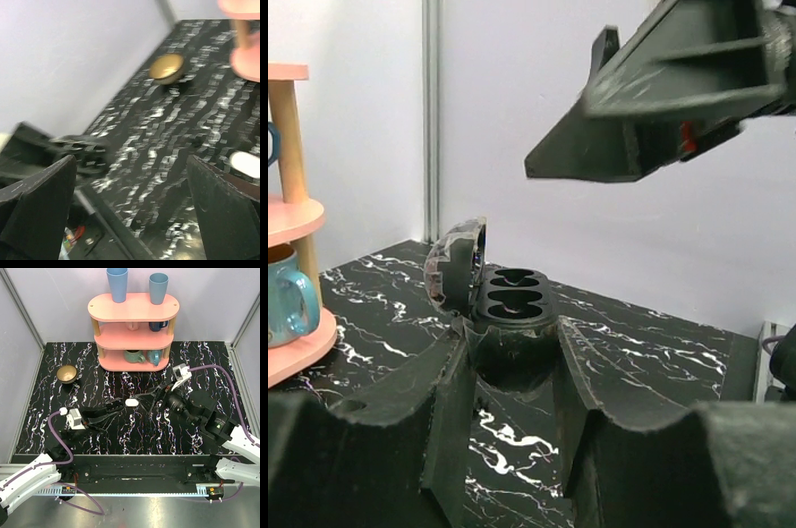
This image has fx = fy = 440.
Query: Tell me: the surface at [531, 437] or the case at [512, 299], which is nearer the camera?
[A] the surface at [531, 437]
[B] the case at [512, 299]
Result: [B] the case at [512, 299]
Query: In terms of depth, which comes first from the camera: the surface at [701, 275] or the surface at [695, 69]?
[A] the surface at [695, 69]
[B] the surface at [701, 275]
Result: [A] the surface at [695, 69]
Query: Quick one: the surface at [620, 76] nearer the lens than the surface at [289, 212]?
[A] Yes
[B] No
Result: [A] Yes
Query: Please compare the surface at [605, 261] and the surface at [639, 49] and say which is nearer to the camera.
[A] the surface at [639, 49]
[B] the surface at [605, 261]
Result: [A] the surface at [639, 49]
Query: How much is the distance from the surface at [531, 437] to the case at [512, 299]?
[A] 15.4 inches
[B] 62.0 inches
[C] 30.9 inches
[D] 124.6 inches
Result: [A] 15.4 inches
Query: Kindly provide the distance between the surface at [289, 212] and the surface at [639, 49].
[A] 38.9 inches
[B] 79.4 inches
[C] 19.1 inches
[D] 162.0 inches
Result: [C] 19.1 inches
